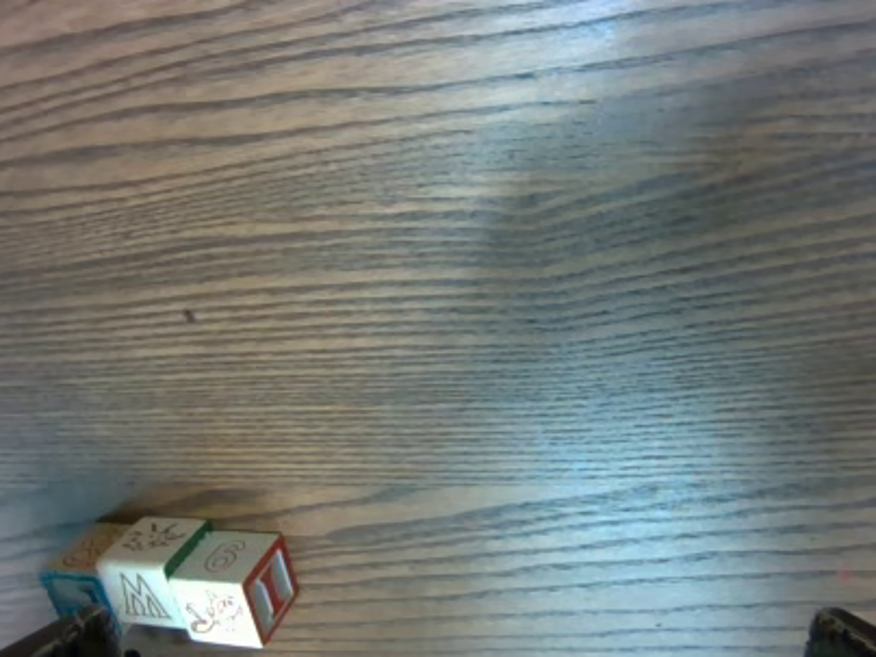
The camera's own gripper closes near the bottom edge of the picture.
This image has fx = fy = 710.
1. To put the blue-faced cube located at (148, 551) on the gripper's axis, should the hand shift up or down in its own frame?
It's down.
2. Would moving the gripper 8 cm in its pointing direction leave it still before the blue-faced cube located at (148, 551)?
Yes.
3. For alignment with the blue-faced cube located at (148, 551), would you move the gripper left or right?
Left for the blue-faced cube located at (148, 551).
